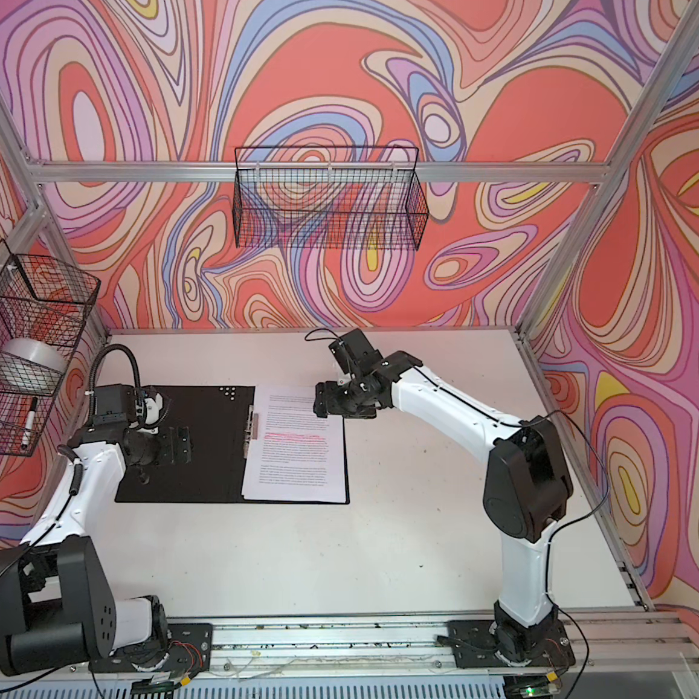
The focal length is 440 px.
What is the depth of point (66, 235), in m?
1.03
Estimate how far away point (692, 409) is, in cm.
74.6
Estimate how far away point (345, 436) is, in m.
1.02
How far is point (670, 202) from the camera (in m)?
0.80
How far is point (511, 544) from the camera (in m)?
0.58
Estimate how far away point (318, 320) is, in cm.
126.4
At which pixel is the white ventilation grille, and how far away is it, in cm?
(475, 695), 71.0 cm
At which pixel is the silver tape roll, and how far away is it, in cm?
(35, 365), 71.3 cm
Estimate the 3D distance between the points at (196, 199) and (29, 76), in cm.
35.3
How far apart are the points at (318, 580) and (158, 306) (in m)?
0.80
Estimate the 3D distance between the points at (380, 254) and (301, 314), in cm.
27.4
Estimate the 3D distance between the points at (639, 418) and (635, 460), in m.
0.09
